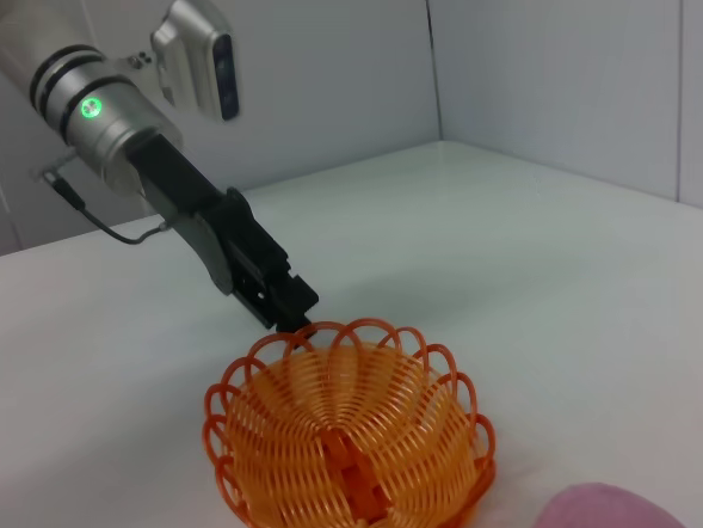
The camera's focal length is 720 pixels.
Q1. Along the optical axis, what's the offset from point x=282, y=300 to point x=87, y=7, in meters?
A1. 0.344 meters.

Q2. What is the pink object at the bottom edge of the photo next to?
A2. The pink object is to the right of the orange basket.

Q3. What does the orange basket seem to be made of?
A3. Woven plastic strands

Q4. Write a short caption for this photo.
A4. Robot arm reaching toward a woven basket

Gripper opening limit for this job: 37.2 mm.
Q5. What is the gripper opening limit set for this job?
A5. 37.2 mm

Q6. please estimate depth for the basket @ x=351, y=444
Give it in meters.
A6. 0.365 meters.

Q7. Between the basket @ x=351, y=444 and point x=651, y=349, what's the distance, in meters?
A7. 0.184 meters.

